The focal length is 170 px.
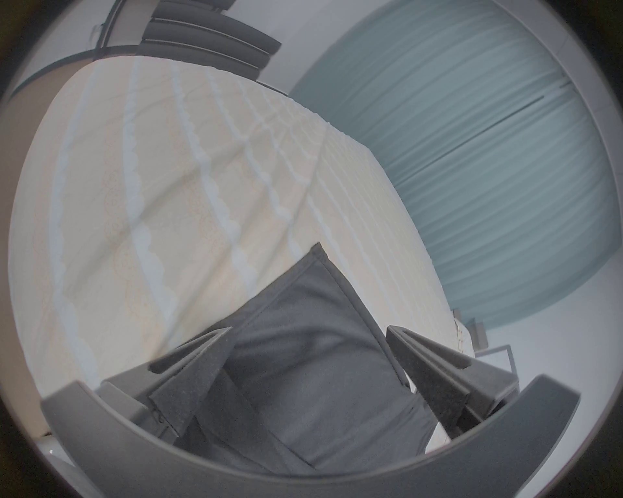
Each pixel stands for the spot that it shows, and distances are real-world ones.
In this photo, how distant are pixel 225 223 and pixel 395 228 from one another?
1.956 ft

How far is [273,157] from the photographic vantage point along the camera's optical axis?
24.8cm

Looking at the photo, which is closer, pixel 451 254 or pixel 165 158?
pixel 165 158

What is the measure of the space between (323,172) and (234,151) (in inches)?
8.06

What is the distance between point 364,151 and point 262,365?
43.97 inches

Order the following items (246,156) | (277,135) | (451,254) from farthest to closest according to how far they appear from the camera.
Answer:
(451,254) → (277,135) → (246,156)

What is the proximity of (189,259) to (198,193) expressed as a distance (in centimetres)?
6.9

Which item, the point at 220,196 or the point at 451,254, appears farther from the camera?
the point at 451,254

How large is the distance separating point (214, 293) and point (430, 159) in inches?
62.70

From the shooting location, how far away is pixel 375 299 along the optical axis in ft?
0.95

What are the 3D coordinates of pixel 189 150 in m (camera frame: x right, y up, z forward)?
(-0.137, 0.110, 0.146)

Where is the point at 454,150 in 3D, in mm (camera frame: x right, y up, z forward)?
(1119, 768, 945)

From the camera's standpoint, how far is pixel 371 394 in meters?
0.18

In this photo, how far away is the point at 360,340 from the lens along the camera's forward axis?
0.686ft

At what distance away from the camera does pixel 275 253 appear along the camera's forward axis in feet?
0.59

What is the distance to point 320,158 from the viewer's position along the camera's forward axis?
36.4 cm

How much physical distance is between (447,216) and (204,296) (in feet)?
5.21

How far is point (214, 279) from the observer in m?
0.13

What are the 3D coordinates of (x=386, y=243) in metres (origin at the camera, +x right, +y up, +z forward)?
(0.211, 0.016, 0.444)

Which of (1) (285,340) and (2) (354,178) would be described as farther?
(2) (354,178)

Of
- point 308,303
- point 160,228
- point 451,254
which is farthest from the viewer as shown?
point 451,254

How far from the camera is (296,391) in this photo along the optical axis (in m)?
0.13

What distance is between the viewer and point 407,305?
38.5 centimetres
